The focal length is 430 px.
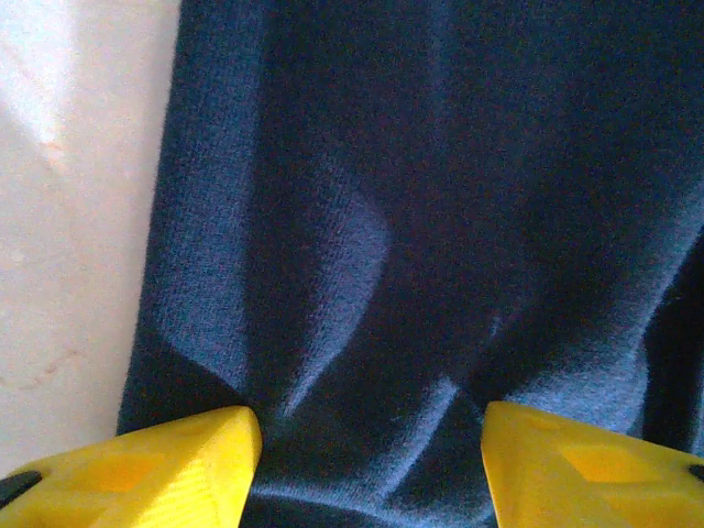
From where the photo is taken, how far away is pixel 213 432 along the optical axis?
7.5 centimetres

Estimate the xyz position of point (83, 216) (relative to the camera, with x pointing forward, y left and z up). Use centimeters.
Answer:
(6.6, 4.2, 0.7)

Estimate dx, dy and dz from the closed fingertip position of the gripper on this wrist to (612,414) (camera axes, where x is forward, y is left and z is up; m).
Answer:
(0.008, -0.060, -0.001)

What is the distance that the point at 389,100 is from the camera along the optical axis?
7.0 centimetres

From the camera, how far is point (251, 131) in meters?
0.069

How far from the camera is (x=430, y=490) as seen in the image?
4.07 inches

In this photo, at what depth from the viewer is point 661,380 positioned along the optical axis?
0.105 meters

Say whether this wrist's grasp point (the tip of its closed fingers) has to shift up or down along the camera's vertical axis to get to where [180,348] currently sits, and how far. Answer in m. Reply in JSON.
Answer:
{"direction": "up", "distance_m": 0.020}

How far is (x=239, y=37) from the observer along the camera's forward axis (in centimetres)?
6.3

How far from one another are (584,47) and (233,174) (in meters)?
0.065

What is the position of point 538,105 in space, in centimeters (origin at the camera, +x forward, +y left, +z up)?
(7.7, -3.3, 2.8)

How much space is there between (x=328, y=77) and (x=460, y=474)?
0.092 meters

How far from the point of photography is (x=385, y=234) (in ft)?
0.259

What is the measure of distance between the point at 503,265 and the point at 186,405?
0.222 ft

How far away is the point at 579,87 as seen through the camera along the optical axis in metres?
0.078

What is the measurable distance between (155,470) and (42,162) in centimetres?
4.8

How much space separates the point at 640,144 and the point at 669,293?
36 millimetres

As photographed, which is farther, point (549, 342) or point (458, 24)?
point (549, 342)

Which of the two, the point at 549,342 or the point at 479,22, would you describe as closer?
the point at 479,22

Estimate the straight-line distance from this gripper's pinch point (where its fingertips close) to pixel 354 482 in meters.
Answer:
0.013

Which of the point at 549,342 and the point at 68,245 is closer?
the point at 68,245

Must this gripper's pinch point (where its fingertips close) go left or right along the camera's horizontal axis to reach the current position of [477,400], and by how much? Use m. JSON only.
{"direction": "right", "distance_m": 0.026}

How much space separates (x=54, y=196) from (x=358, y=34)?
0.052 m

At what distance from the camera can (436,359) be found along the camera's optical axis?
89mm

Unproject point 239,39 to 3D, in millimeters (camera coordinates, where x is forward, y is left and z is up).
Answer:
(63, 17, 33)
